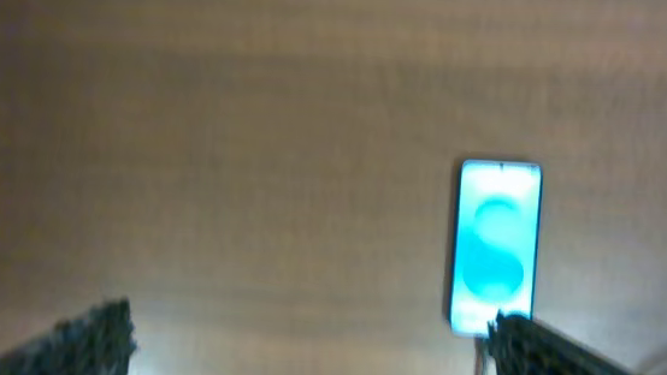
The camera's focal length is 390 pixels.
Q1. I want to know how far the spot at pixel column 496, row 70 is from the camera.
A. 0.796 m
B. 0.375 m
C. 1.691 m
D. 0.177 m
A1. B

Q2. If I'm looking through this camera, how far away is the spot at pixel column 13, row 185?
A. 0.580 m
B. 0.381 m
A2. B

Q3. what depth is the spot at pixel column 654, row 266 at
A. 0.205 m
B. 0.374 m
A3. B

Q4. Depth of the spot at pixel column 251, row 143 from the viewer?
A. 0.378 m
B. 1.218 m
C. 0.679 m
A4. A

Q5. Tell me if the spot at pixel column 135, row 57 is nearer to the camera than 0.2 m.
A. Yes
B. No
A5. B

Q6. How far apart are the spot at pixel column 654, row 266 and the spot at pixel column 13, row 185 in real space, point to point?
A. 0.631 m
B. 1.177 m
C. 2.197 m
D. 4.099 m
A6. A

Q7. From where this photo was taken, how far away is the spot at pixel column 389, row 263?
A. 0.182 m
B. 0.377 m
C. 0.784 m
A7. B

